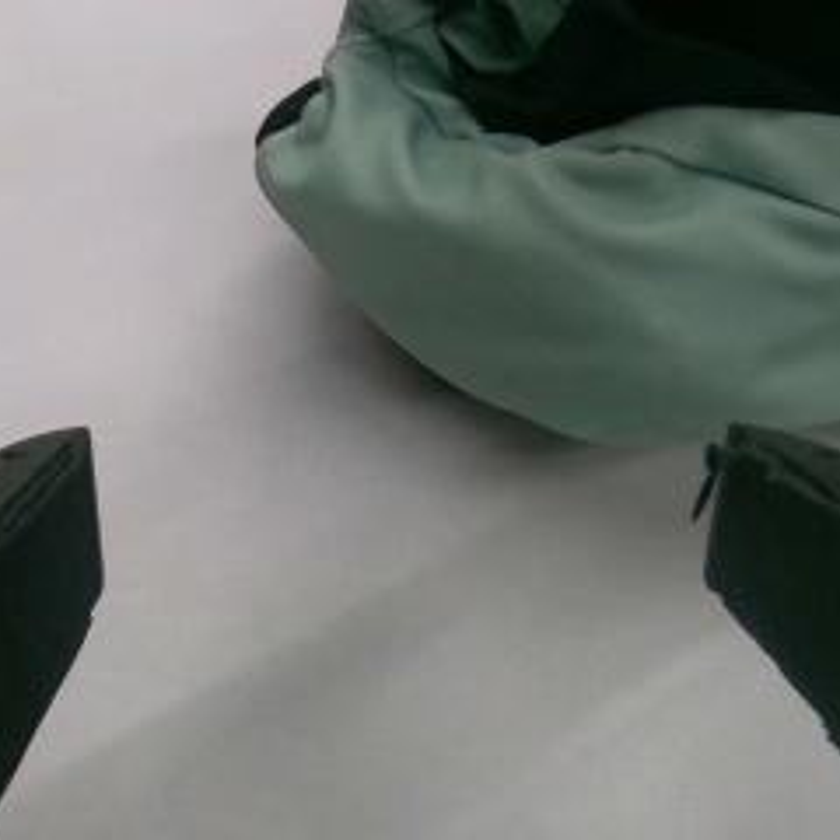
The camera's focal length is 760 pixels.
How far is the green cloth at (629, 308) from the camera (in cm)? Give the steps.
Actual size ≈ 5.9 cm
Endpoints: (601, 439), (672, 111)
Size in the image = √((672 − 601)² + (439 − 111)²) = 336 px
Distance from the camera = focal length × actual size / size in the image = 760 × 5.9 / 336 = 13.3 cm
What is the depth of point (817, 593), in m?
0.066
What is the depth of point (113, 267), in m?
0.213
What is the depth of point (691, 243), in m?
0.122
